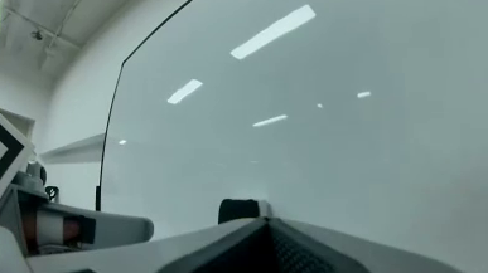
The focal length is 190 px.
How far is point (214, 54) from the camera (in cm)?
35.3
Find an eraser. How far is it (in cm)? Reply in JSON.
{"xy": [238, 211], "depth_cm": 20.0}
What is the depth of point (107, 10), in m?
1.666
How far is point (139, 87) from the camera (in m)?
0.541
